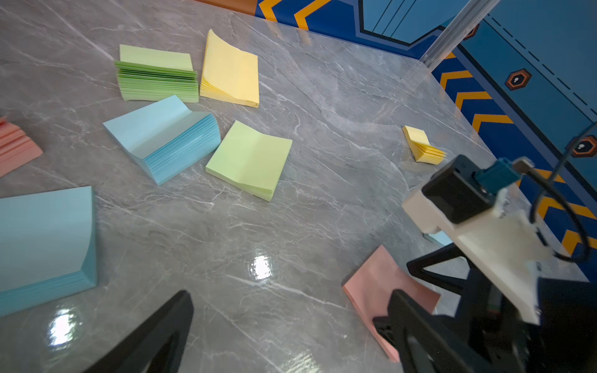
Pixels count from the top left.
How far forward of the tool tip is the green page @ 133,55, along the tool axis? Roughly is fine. Roughly 22 centimeters.
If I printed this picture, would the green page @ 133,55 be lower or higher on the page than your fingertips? The green page @ 133,55 is higher in the picture.
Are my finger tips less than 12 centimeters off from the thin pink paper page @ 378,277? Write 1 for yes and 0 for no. 0
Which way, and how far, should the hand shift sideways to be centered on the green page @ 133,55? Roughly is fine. Roughly 19 centimeters left for the green page @ 133,55.
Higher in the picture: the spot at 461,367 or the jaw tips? In the picture, the jaw tips appear higher than the spot at 461,367.
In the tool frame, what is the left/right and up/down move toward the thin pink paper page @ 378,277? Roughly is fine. To line the gripper up with the thin pink paper page @ 378,277 in its own frame, it should move 10 centimeters right and 11 centimeters down.
